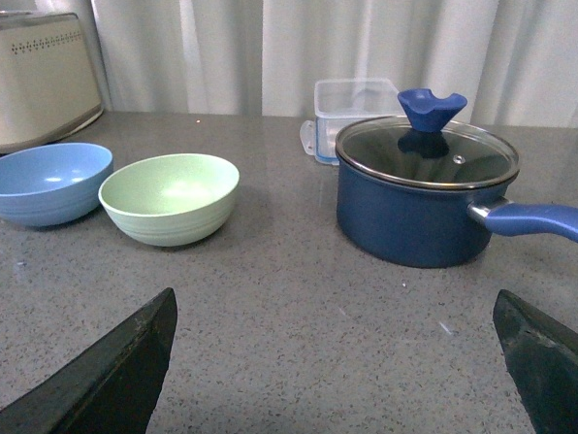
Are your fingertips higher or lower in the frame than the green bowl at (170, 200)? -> lower
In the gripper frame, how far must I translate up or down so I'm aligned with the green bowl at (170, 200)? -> down 5.5 inches
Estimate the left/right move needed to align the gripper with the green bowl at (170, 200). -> left 6.0 inches
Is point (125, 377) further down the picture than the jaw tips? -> yes
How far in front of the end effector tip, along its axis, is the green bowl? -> 12.3 inches
